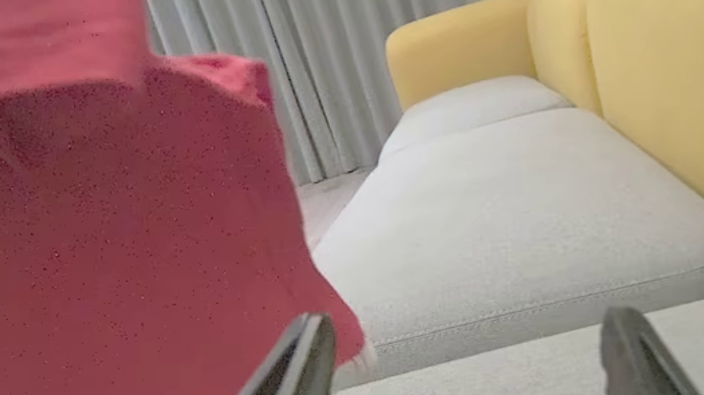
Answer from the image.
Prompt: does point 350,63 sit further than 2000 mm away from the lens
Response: Yep

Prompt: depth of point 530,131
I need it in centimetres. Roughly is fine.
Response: Approximately 129 cm.

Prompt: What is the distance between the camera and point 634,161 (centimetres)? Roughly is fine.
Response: Depth: 89 cm.

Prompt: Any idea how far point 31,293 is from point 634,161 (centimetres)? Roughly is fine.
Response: Looks like 84 cm.

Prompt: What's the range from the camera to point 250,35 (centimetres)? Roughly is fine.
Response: Maybe 379 cm.

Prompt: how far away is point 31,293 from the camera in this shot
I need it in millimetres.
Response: Close to 208 mm.

